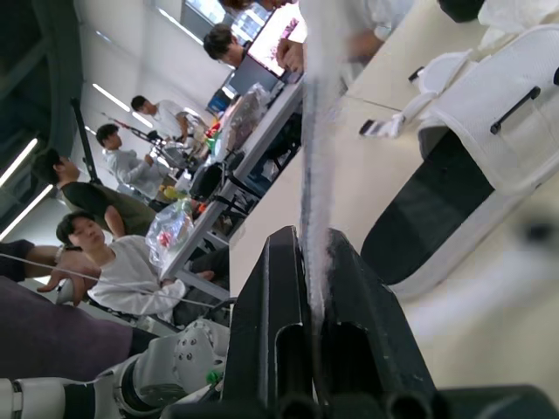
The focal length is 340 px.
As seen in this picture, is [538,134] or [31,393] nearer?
[538,134]

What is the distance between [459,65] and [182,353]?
39.8 cm

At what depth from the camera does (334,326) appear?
0.06 m

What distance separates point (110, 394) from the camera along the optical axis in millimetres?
341

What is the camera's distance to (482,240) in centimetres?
22.4

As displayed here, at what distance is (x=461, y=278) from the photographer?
22.2cm

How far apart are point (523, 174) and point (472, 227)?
0.04 meters

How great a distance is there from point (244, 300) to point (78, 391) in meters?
0.37

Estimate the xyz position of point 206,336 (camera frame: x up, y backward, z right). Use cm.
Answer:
(-10.4, -28.7, -6.3)

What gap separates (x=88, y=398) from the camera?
0.34 m

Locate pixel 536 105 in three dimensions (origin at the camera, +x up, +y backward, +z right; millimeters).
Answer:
(66, -202, 155)

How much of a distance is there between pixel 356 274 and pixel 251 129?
142.0cm

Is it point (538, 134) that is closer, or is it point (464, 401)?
point (464, 401)

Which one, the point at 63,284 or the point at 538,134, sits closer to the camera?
the point at 538,134

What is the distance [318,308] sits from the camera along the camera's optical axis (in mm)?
64

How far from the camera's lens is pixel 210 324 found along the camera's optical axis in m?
0.30

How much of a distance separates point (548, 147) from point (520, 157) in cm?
1.7

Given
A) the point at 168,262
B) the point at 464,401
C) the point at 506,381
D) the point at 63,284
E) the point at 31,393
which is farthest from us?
the point at 168,262

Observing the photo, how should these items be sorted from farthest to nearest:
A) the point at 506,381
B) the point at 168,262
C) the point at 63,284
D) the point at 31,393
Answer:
the point at 168,262, the point at 63,284, the point at 31,393, the point at 506,381

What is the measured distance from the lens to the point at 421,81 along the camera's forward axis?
0.41 metres

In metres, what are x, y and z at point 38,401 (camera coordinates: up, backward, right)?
(-0.169, -0.303, -0.218)

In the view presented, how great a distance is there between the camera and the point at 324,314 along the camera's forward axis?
6.3cm

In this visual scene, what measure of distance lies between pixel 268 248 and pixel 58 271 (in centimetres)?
103.6
